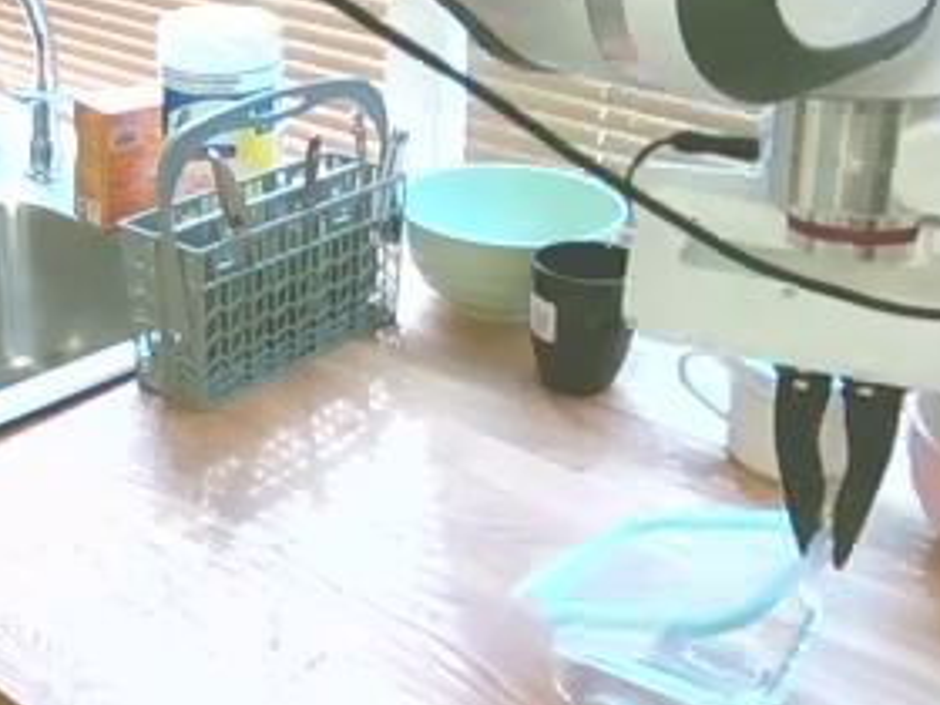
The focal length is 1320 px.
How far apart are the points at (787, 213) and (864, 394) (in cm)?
8.6
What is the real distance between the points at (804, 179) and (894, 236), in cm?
4.3
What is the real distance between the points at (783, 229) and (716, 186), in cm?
3.4
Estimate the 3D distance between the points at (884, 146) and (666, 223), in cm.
10.8
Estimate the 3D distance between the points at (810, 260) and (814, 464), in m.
0.096
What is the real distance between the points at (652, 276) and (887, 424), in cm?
11.8
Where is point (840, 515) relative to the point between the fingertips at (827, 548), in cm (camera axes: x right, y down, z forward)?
-0.3, -1.7, -2.3
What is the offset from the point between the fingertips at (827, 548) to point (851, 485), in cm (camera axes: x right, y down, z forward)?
-0.2, -3.1, -3.2
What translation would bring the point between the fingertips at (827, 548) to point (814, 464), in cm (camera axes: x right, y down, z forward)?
-1.6, -4.0, -2.5
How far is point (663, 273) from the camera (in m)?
0.592
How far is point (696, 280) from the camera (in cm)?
58.4
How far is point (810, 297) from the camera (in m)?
0.555
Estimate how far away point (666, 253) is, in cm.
58.7
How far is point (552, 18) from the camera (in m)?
0.484
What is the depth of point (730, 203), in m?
0.560
